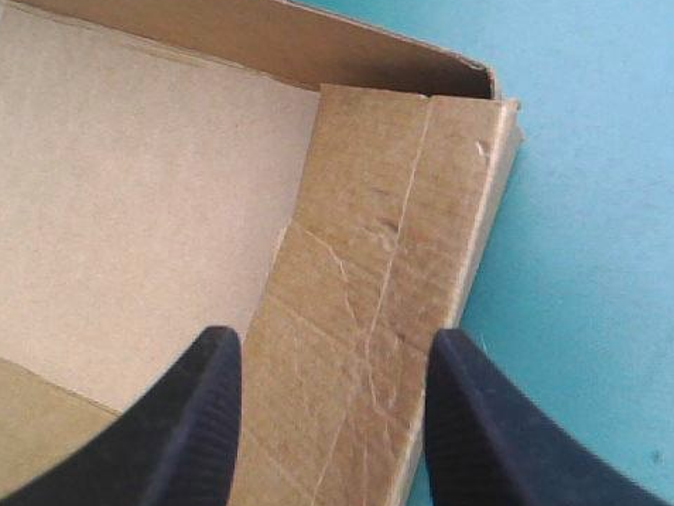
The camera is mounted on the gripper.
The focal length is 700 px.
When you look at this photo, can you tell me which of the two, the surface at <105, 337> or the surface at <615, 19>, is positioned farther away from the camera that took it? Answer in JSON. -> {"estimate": "surface at <105, 337>"}
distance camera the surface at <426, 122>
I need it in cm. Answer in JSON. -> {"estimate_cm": 22.7}
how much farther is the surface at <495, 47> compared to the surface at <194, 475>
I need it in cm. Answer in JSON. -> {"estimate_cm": 20.0}
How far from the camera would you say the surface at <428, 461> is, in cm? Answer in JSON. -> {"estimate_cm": 12.0}
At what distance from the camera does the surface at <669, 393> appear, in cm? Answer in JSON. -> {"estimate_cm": 28.1}
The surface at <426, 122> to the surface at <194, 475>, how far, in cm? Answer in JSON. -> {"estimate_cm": 16.2}
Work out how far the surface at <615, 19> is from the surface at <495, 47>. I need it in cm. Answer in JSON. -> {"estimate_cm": 4.7}
